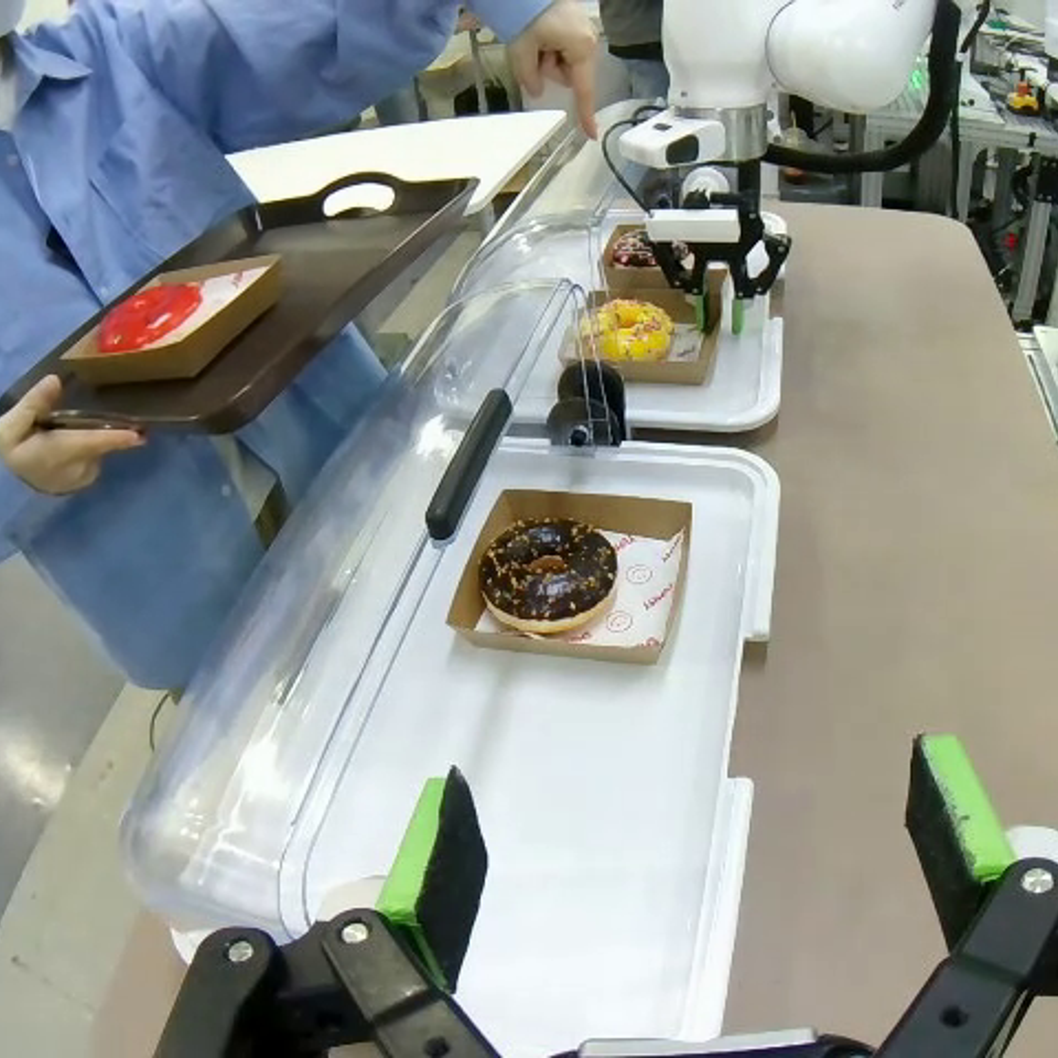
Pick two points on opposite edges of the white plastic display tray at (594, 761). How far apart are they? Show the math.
Physical span ≈ 22.2 cm
Opposite edges: (362, 725), (726, 765)
Span in the image = √((726 − 362)² + (765 − 725)²) = 366 px
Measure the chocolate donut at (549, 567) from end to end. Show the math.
Physical span ≈ 9.3 cm
Opposite edges: (481, 576), (616, 576)
Span in the image = 616 − 481 = 135 px
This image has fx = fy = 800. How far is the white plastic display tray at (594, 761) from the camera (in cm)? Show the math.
Depth = focal length × physical span / span in the image = 800 × 22.2 / 366 = 48.5 cm
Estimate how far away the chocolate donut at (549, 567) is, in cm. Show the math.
Depth = focal length × physical span / span in the image = 800 × 9.3 / 135 = 55.1 cm
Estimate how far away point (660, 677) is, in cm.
50.0
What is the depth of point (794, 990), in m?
0.367
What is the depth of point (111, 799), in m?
1.399
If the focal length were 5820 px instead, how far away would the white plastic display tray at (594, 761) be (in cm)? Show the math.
Depth = focal length × physical span / span in the image = 5820 × 22.2 / 366 = 353.0 cm
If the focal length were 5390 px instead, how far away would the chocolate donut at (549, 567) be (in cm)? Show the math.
Depth = focal length × physical span / span in the image = 5390 × 9.3 / 135 = 371.3 cm
